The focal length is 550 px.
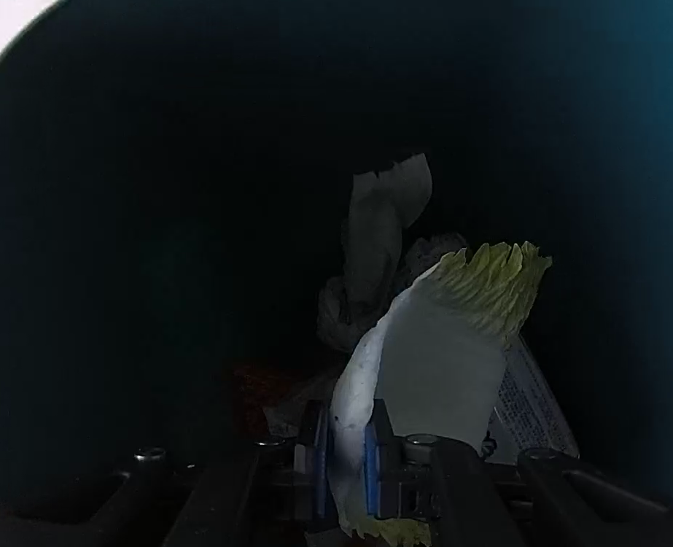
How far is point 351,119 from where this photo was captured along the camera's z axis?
217 millimetres

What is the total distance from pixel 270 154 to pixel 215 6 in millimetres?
89

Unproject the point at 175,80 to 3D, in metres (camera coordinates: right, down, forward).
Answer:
(-0.051, -0.061, 0.160)

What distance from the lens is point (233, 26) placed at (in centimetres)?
14.8

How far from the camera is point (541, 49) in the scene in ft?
0.60

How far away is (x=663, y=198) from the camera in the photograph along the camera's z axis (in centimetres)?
17.7

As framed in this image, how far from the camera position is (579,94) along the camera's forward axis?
0.620 ft

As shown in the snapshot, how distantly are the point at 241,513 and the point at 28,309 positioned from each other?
3.75 inches

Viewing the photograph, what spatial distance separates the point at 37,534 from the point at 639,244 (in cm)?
22.4

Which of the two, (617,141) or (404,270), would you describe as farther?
(404,270)

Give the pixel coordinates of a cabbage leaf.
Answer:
[426,359]

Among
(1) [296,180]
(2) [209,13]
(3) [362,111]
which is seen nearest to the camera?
(2) [209,13]

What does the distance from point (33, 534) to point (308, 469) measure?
0.179 feet

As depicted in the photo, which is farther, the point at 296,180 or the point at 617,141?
the point at 296,180

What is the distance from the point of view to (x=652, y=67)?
150mm

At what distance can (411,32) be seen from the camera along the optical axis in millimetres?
173

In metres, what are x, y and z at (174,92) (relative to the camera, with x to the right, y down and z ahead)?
(-0.052, -0.058, 0.165)

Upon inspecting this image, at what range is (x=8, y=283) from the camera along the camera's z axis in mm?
125
